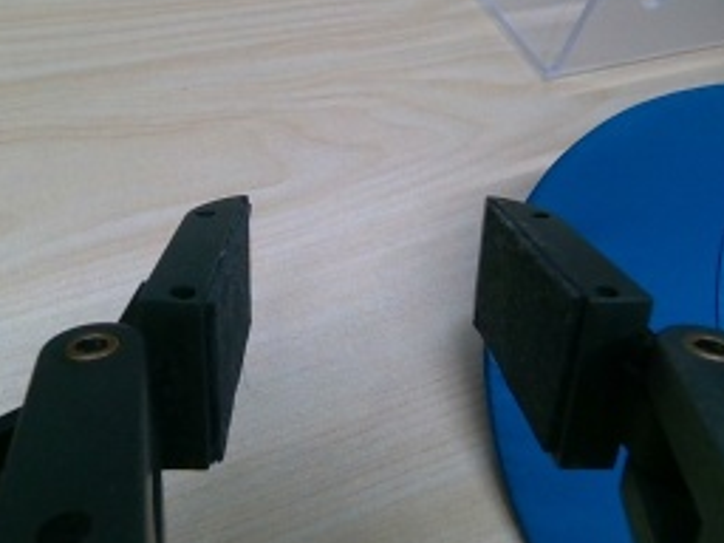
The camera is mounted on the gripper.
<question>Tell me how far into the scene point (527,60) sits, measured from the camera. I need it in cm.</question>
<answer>22.9cm</answer>
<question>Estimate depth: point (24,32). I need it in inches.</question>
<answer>7.5in</answer>
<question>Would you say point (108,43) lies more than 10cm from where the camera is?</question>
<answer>yes</answer>
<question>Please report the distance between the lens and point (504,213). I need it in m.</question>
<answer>0.105m</answer>
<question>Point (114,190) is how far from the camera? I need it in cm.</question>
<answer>16.6cm</answer>
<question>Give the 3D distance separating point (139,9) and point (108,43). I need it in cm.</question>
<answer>2.1cm</answer>
